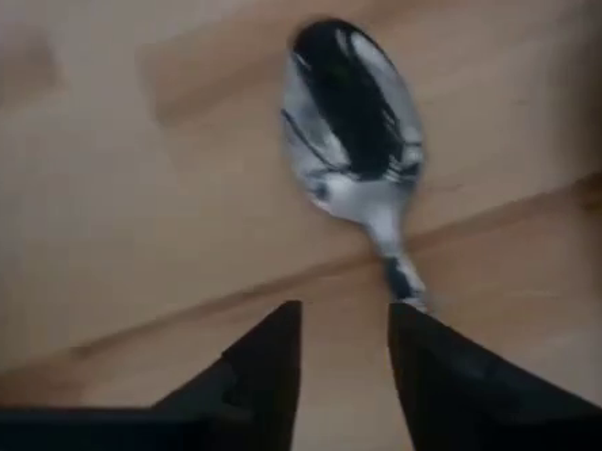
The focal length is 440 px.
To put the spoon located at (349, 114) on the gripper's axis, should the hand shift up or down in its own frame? In gripper coordinates, the vertical direction toward the spoon located at (349, 114) is up.
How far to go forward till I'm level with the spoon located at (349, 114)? The approach-axis offset between the TCP and the spoon located at (349, 114) is 3.9 centimeters.
